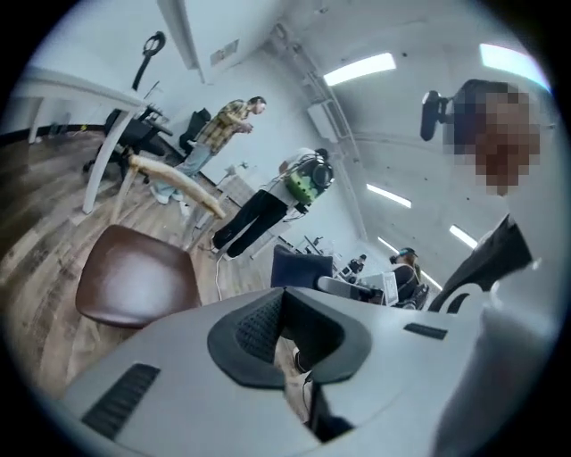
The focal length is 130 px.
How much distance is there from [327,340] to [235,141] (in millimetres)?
3203

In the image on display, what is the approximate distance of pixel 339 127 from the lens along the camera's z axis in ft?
8.039

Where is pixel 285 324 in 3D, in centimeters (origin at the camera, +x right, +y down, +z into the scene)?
(0.1, 8.4, 9.8)

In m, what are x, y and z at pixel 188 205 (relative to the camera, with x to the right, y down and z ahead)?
(-1.190, -0.240, 1.484)

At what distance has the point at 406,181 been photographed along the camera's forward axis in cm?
260.6

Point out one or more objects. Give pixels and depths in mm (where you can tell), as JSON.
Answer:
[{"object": "seat", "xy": [134, 277]}, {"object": "cloth", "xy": [299, 268], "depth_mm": 198}]

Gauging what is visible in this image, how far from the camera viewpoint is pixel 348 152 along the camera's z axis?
3124 millimetres

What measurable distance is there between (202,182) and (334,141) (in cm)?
310.2

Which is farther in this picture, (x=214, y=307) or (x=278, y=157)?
(x=278, y=157)

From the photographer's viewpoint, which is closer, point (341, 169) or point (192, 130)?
point (192, 130)

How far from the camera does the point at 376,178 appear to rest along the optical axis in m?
3.502

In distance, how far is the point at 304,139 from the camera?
2985 millimetres

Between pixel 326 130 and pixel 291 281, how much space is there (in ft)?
11.513

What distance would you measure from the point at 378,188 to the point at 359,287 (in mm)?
3484

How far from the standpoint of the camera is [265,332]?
0.078 metres

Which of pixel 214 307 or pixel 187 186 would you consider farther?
pixel 187 186

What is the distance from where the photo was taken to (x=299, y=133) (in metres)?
2.861

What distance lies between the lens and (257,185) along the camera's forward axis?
1.572 m
